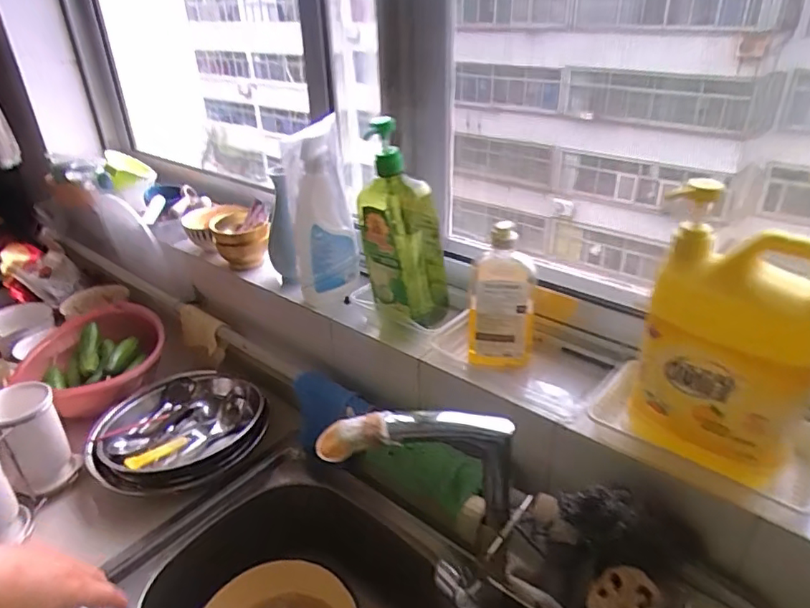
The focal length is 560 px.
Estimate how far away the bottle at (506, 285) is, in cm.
70.1
